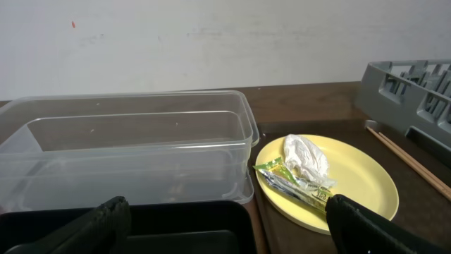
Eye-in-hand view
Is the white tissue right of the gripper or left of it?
Right
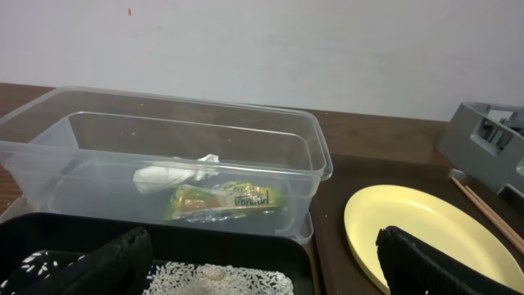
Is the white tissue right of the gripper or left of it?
Left
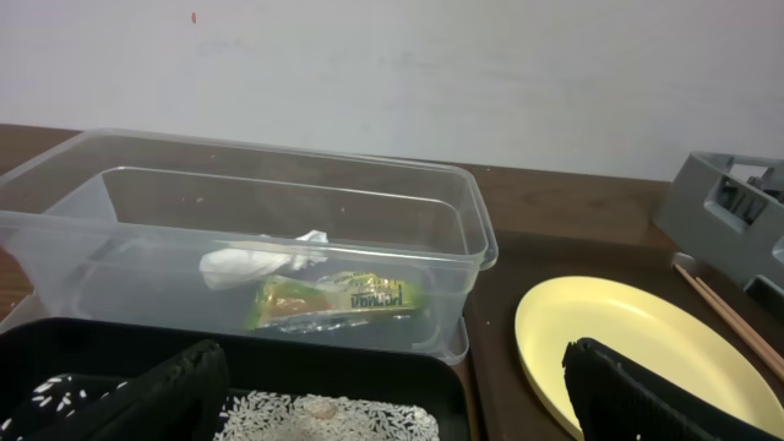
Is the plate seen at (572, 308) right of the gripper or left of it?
Right
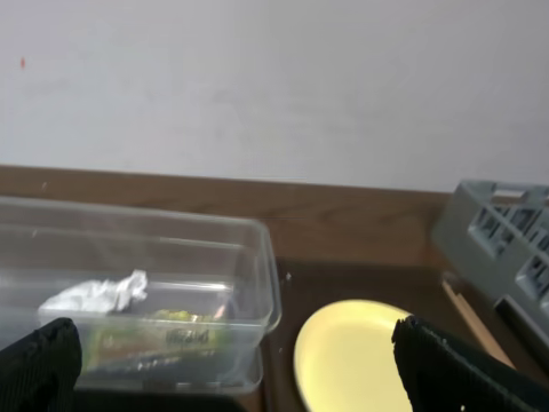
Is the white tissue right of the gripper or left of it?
Left
